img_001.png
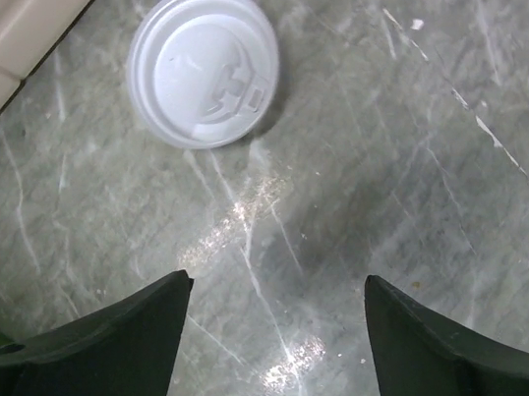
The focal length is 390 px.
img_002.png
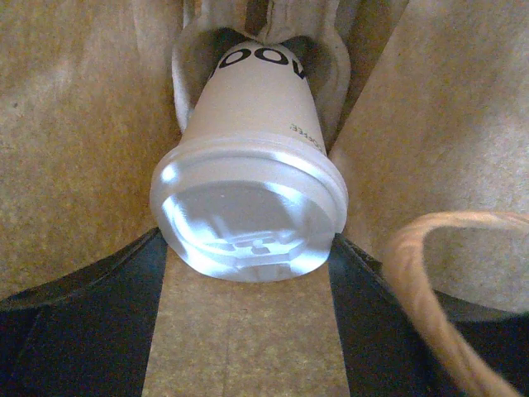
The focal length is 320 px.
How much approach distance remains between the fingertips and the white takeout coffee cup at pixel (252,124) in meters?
0.019 m
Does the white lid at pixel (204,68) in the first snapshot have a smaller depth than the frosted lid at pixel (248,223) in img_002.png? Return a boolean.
false
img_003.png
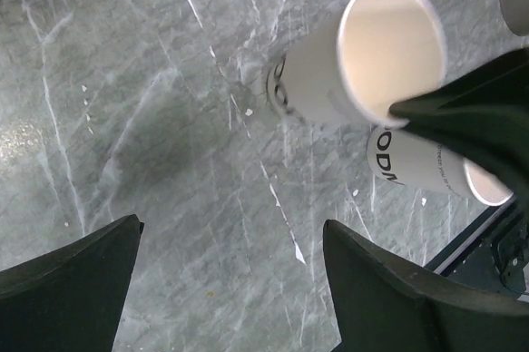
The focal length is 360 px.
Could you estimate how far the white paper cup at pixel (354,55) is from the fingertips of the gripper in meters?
0.190 m
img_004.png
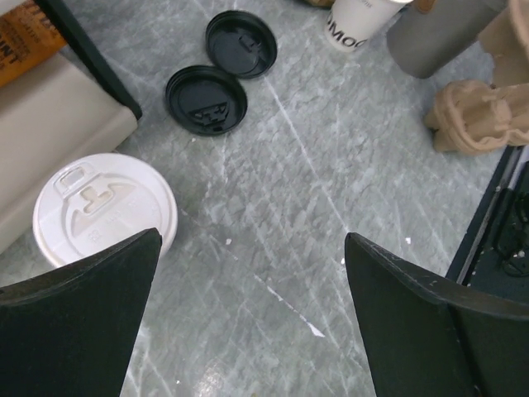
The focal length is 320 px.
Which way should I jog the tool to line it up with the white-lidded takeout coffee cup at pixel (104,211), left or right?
left
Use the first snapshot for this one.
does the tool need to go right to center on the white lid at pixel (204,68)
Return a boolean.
false
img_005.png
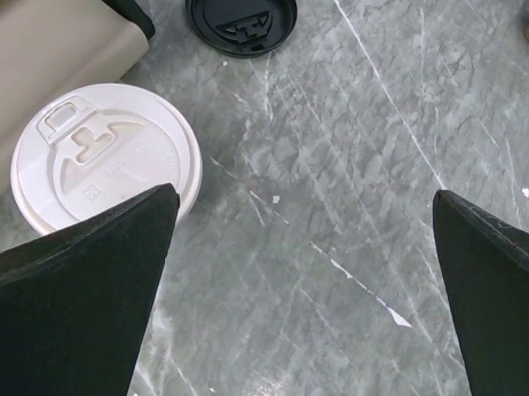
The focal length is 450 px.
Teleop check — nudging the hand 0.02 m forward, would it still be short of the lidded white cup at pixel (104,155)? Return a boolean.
true
